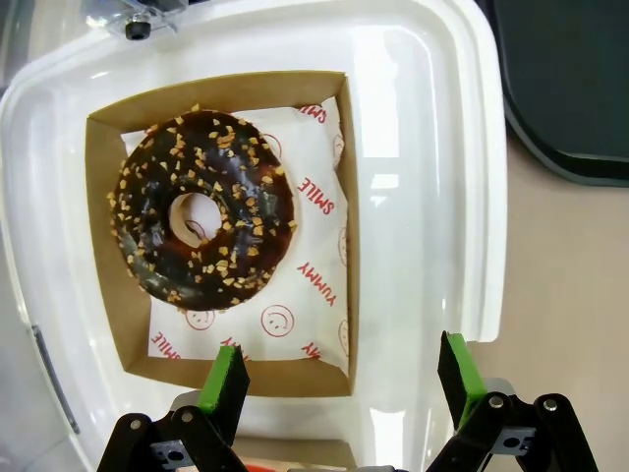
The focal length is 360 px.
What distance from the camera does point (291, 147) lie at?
0.164m

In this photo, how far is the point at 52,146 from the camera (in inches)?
7.26

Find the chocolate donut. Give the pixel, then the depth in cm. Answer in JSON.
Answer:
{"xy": [204, 224], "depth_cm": 17.9}

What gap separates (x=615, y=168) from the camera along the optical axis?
0.482ft

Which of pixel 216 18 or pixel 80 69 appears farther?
pixel 80 69

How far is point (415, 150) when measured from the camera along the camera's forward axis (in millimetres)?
160

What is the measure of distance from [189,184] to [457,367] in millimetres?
128

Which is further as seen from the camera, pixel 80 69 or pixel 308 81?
pixel 80 69

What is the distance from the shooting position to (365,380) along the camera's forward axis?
18.7 cm

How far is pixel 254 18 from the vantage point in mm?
143

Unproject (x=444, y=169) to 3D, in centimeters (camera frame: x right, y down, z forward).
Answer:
(6.2, -3.4, 15.9)

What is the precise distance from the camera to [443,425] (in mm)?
182

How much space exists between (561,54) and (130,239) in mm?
242

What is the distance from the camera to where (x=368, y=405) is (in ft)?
0.626

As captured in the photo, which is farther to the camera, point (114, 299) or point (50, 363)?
point (50, 363)

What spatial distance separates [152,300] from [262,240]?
92 millimetres

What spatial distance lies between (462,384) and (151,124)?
17.7 centimetres

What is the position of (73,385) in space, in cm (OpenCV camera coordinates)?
(-18.9, 11.3, 21.8)
